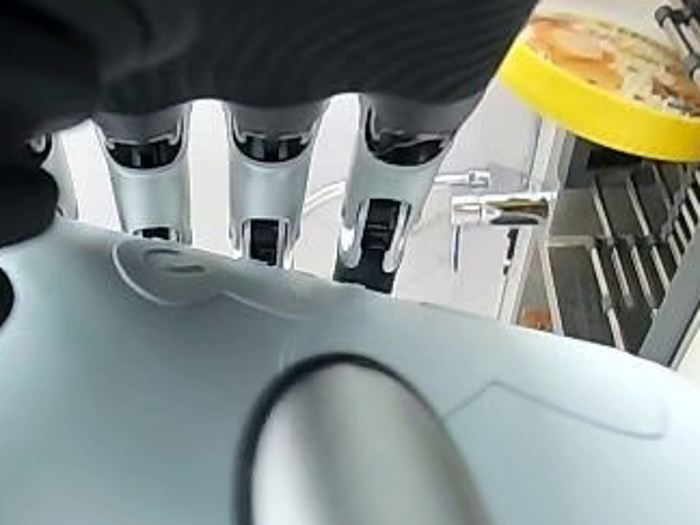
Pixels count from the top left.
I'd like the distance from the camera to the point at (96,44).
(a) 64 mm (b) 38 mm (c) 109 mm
a
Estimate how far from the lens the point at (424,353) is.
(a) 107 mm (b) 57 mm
a
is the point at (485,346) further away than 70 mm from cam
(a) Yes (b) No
a
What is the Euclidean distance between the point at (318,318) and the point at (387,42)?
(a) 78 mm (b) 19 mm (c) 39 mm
c
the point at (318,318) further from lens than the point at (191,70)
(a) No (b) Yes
b
